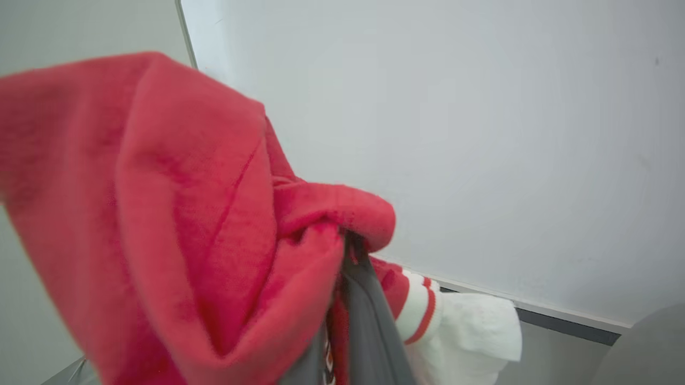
Which is farther away in this picture, pixel [543, 245] or pixel [535, 84]?
Pixel [543, 245]
What distance is there between pixel [522, 298] and pixel [598, 76] (cm)? Roughly is fine. Say it as you would aloud.
Fifty-one centimetres
Distance of pixel [570, 154] from the lens (cm)? Roughly is fine. Say it as you would aloud.
Forty-nine centimetres
Find the distance between pixel [508, 26] and the camera. I need it in cm. Roughly is fine. Say it as you would aloud.
Forty-six centimetres
Say the depth of pixel [414, 190]. I need it in cm. Roughly is fine. Say it as you would aloud.
Seventy-one centimetres
Can you tell how far pixel [522, 298] is from the camera (cm)? Roughly is fine. Say it as you would aloud.
Sixty-six centimetres
